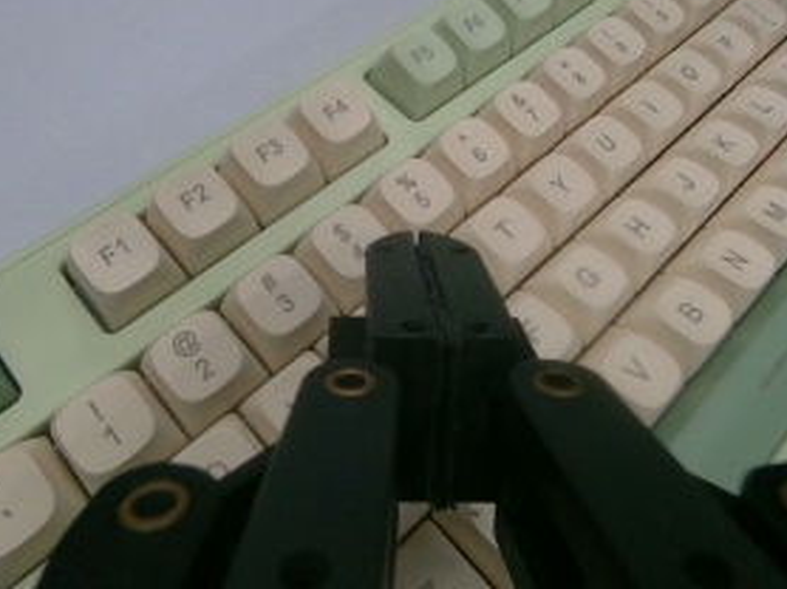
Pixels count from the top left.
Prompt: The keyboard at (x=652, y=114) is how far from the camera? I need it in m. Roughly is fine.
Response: Close to 0.15 meters.

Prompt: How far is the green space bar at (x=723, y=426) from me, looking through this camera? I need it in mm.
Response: It's 115 millimeters away.

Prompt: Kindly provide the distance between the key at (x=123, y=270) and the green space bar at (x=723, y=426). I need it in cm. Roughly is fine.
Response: It's about 12 centimeters.

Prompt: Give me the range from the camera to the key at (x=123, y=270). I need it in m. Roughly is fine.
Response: Looks like 0.12 meters.

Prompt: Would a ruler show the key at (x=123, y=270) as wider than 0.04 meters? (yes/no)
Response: no

